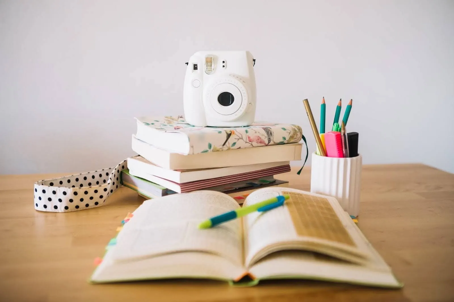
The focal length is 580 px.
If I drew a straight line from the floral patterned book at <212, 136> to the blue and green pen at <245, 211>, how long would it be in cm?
Measured in 3D, the distance from the floral patterned book at <212, 136> to the blue and green pen at <245, 211> is 16.1 centimetres.
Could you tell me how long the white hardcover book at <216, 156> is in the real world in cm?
At full length, the white hardcover book at <216, 156> measures close to 24.9 centimetres.
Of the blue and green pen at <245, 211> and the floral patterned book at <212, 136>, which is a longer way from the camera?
Between the blue and green pen at <245, 211> and the floral patterned book at <212, 136>, the one lying at greater depth is the floral patterned book.
